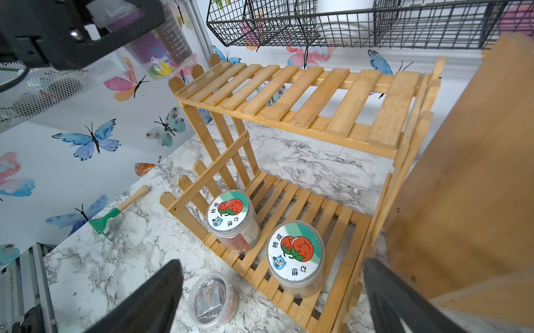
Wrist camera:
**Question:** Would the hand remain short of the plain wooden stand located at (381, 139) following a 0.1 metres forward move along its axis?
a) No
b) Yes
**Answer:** a

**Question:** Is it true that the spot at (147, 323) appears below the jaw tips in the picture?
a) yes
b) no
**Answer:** a

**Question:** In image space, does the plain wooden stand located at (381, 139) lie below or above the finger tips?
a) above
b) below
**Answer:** a

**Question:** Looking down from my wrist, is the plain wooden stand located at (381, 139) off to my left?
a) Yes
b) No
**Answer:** b

